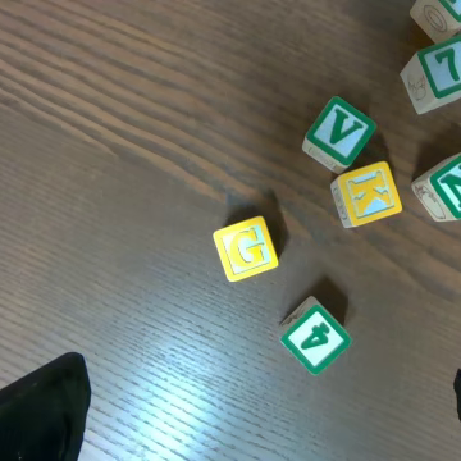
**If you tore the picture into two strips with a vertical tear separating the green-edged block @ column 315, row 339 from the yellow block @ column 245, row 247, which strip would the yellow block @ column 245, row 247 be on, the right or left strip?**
Left.

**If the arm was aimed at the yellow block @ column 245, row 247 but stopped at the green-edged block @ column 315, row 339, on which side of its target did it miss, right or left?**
Right.

